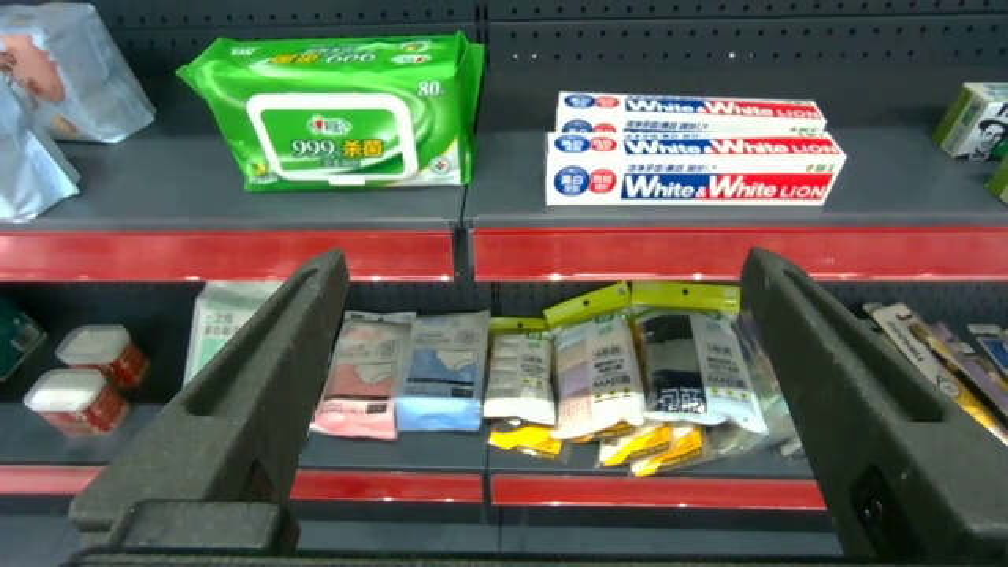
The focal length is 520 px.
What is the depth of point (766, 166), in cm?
36.7
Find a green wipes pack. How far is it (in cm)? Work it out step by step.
Location: (339, 111)
Opposite edges: (212, 115), (474, 108)
Span in the image = √((474 − 212)² + (115 − 108)²) = 262 px
True span ≈ 18.6 cm
Distance from the camera = focal length × true span / span in the image = 520 × 18.6 / 262 = 36.9 cm
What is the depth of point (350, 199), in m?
0.41
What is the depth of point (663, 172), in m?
0.37
